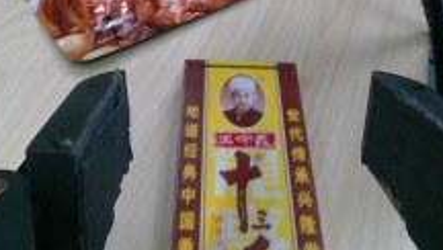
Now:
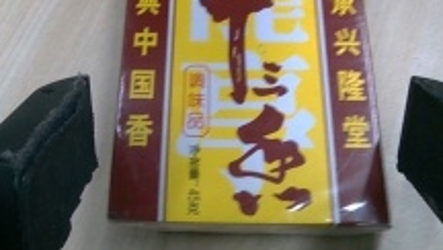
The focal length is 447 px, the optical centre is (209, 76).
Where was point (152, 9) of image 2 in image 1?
[191, 176]
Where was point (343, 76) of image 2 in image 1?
[303, 219]
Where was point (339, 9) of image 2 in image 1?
[300, 180]
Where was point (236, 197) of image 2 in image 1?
out of view
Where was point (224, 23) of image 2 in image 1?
[234, 186]
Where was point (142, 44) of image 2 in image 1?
[186, 197]
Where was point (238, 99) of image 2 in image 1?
[243, 231]
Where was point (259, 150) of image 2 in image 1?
out of view
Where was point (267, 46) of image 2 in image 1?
[259, 200]
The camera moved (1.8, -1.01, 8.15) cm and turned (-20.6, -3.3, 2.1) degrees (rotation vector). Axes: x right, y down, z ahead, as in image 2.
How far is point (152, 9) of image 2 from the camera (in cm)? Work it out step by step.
In image 1: (191, 176)
Lens distortion: small
Without the rotation = (191, 176) rotated by (20.6, 3.3, -2.1) degrees = (218, 13)
Shift in x = 218 - 152 = 66 px
Pixels from centre = 218 - 209 = 9 px
Depth = (focal length * move right - pixels from centre * move ahead) / shift = (447 * 1.8 - 9 * 8.15) / 66 = (804.6 - 73.35) / 66 = 731.25 / 66 = 11.1 cm
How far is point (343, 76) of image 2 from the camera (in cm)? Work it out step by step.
In image 1: (303, 219)
Lens distortion: small
Without the rotation = (303, 219) rotated by (20.6, 3.3, -2.1) degrees = (328, 51)
Shift in y = 51 - 76 = -25 px
Pixels from centre = 51 - 76 = -25 px
Depth = (focal length * move down - pixels from centre * move ahead) / shift = (447 * (-1.01) - (-25) * 8.15) / (-25) = (-451.47 - (-203.75)) / (-25) = -247.72 / (-25) = 9.9 cm
